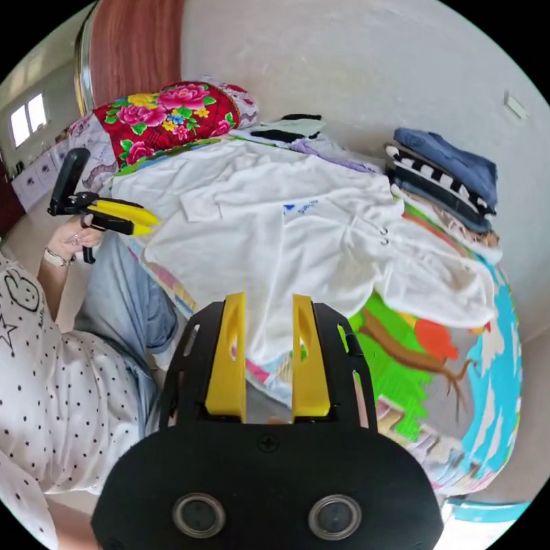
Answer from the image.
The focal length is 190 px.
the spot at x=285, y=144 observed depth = 76.4 cm
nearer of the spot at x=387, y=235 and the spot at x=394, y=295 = The spot at x=394, y=295
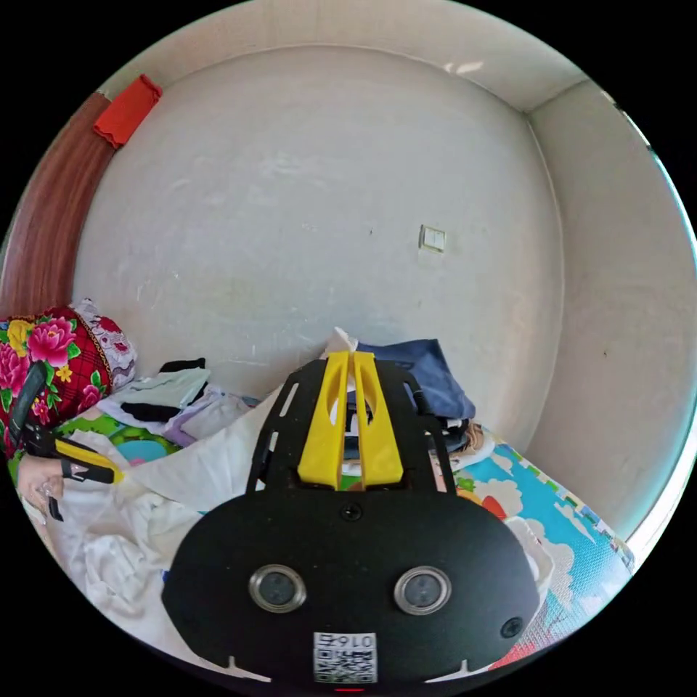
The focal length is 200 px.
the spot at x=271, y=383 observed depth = 76.7 cm
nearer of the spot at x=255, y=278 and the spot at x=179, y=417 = The spot at x=179, y=417
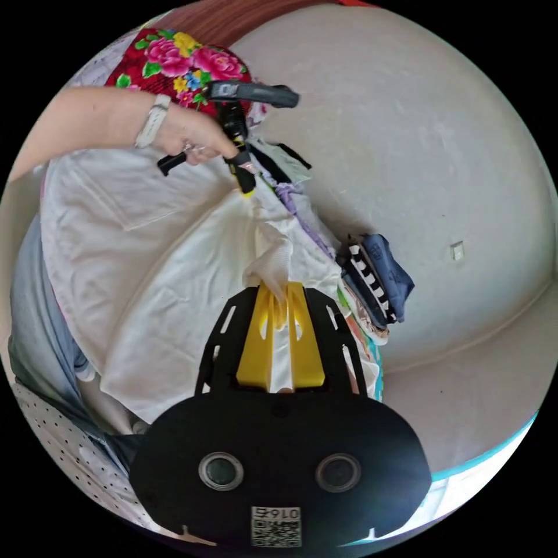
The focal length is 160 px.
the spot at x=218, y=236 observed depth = 26.9 cm
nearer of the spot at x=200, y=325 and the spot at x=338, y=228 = The spot at x=200, y=325
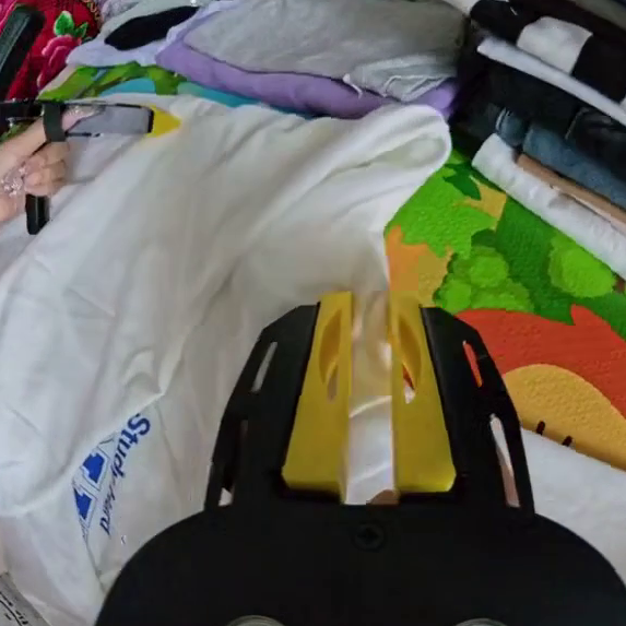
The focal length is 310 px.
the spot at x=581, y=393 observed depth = 16.5 cm
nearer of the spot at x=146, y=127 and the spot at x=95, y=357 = The spot at x=95, y=357
